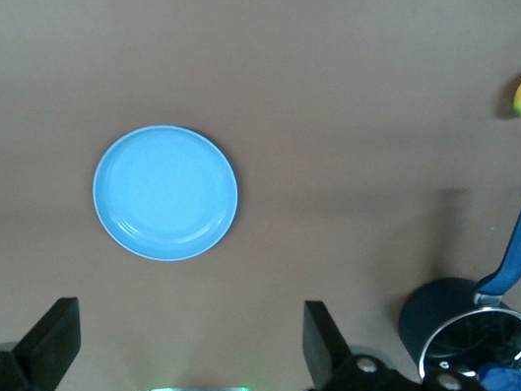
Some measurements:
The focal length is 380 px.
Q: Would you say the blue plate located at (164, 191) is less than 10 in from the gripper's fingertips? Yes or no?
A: no
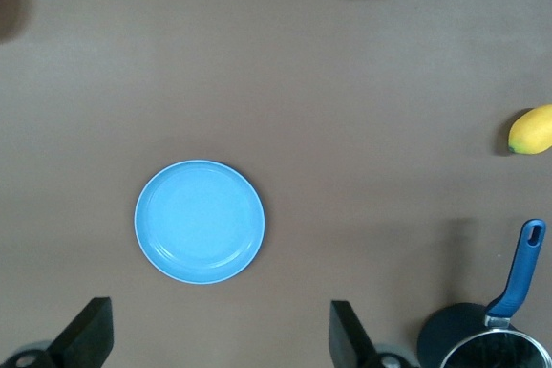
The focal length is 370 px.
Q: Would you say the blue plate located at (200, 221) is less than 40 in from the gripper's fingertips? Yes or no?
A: yes
